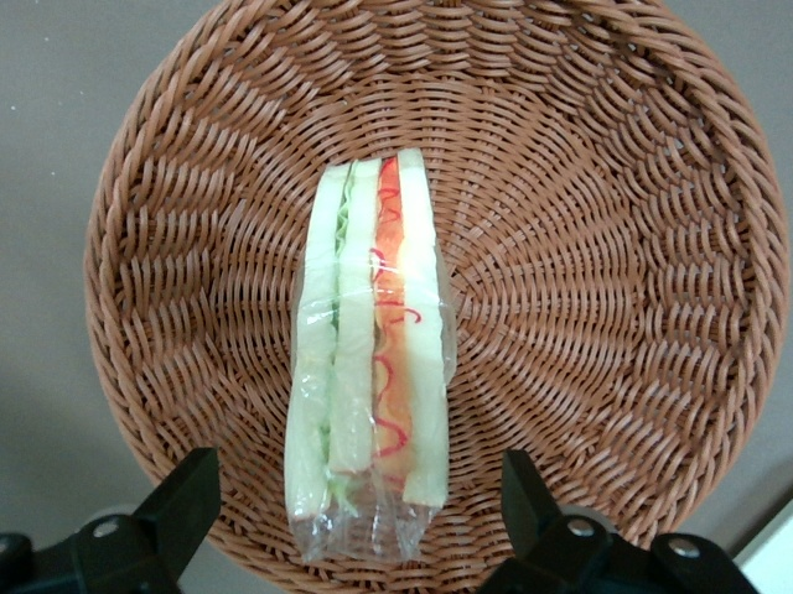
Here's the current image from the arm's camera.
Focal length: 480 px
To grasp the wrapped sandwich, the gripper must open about 5.4 centimeters.
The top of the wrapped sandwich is 13.2 centimeters above the table.
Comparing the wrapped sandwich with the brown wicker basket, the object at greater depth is the brown wicker basket.
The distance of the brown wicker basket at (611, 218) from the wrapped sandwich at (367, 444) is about 17.0 centimeters.
